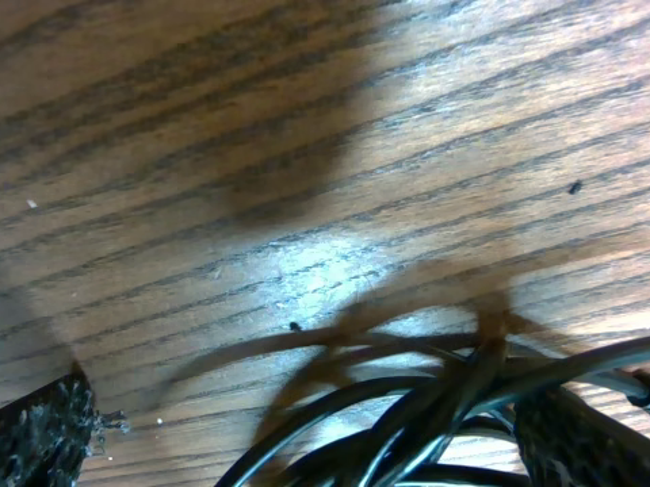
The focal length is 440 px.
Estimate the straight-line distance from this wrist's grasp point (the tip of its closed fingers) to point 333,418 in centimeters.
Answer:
1.7

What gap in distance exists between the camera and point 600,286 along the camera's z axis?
0.095m

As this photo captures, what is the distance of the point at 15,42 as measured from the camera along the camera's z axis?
0.059 meters

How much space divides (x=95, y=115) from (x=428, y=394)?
0.274 ft

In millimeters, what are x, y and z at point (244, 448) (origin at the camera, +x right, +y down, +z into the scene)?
(-21, 53, 112)

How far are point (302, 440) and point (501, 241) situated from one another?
0.224 ft

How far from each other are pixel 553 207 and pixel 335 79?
48mm

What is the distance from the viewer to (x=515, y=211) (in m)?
0.083

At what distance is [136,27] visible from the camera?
6.0cm

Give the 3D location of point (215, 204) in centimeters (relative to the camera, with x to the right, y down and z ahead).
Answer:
(-1.9, -0.7, 7.5)

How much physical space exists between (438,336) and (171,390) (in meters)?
0.061

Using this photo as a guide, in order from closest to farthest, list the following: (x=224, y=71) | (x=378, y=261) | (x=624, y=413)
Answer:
(x=224, y=71), (x=378, y=261), (x=624, y=413)

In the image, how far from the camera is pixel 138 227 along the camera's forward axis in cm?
7.5

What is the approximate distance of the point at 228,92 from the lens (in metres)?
0.066

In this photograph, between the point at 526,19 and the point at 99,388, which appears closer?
the point at 526,19

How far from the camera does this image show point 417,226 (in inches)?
3.23

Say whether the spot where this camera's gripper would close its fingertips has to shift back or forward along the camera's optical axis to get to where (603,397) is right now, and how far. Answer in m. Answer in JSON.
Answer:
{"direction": "forward", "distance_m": 0.019}

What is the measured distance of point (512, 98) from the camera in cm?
7.1

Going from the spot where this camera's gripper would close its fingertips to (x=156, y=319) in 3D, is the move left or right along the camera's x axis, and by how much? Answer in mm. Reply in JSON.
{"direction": "left", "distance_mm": 29}

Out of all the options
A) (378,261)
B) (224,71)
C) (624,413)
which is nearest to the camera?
(224,71)

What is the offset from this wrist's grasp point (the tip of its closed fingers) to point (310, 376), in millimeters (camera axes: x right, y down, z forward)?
(1, -3, 5)

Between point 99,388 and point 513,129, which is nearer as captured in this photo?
point 513,129

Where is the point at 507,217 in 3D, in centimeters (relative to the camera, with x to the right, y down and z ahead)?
(3.4, -0.5, 8.3)

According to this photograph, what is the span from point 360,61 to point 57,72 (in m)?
0.044

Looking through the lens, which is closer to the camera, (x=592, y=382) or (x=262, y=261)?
(x=262, y=261)

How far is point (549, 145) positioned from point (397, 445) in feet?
0.217

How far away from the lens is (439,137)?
0.073m
